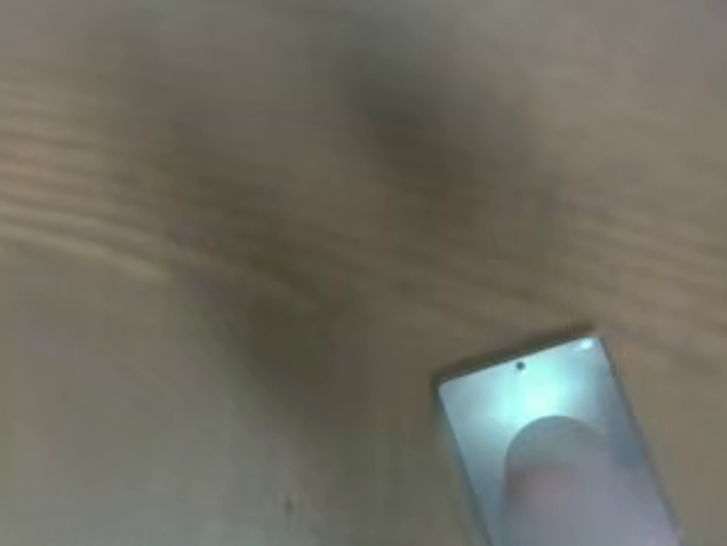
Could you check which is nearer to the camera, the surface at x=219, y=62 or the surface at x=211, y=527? the surface at x=211, y=527
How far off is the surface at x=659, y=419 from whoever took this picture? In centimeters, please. approx. 34.0 centimeters
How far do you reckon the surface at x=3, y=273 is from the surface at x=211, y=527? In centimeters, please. approx. 14.0 centimeters
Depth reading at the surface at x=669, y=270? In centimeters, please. approx. 36.1 centimeters
